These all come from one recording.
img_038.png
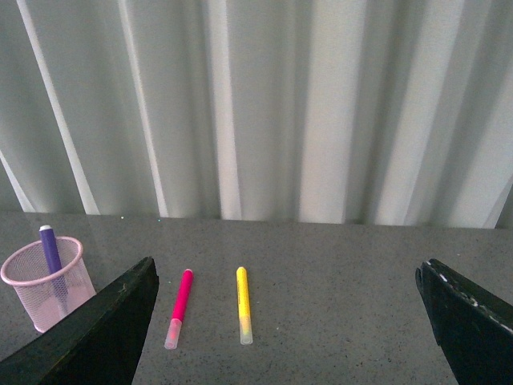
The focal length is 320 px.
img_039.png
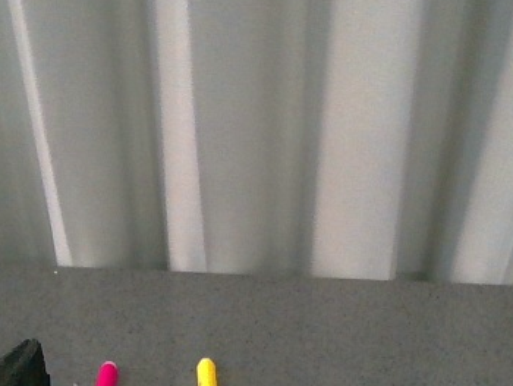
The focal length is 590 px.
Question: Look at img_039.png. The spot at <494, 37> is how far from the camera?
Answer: 560 millimeters

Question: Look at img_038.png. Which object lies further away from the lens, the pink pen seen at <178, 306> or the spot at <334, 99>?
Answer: the spot at <334, 99>

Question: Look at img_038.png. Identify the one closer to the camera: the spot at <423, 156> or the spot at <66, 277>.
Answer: the spot at <66, 277>

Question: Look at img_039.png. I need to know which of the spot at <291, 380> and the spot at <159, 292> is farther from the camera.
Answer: the spot at <159, 292>

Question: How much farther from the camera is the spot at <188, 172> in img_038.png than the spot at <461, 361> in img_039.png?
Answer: 117 millimeters

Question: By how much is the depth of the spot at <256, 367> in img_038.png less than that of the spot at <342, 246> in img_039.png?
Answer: 269 millimeters

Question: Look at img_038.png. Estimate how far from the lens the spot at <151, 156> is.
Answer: 596 millimeters

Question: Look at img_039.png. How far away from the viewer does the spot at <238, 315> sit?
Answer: 584 millimeters

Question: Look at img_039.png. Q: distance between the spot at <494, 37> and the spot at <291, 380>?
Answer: 366 millimeters

